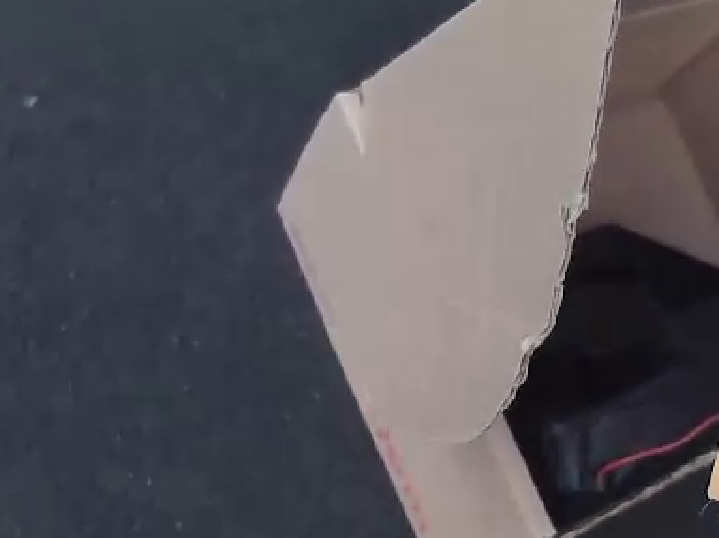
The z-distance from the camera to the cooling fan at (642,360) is 27.5 centimeters.
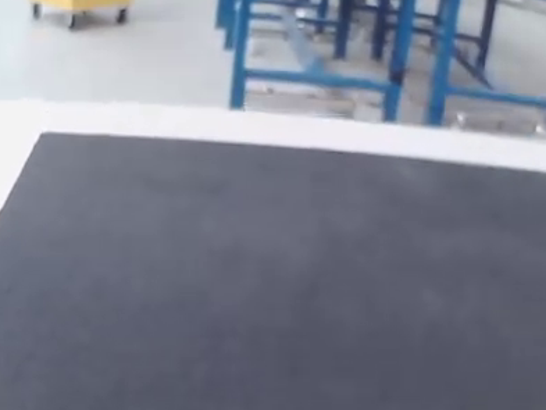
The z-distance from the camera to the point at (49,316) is 59.0 centimeters.
